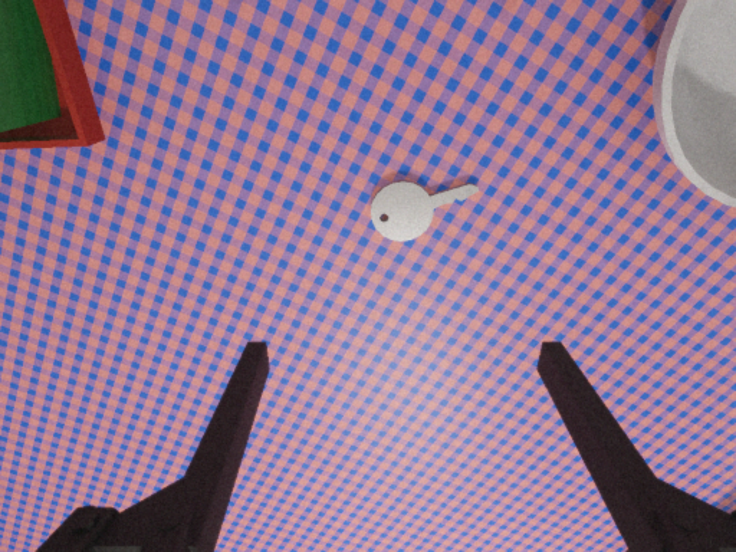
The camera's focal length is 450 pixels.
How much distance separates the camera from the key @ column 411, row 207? Around 19.9 cm.
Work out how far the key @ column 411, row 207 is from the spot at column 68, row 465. Around 27.1 cm.
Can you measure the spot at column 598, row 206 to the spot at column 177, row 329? Around 21.3 cm.
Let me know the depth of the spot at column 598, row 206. Around 20.1 cm.
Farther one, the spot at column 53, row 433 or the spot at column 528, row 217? The spot at column 53, row 433.
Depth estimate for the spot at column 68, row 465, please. Around 28.6 cm.
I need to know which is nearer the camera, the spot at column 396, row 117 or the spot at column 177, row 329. The spot at column 396, row 117.
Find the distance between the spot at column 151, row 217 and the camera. Around 20.7 cm.
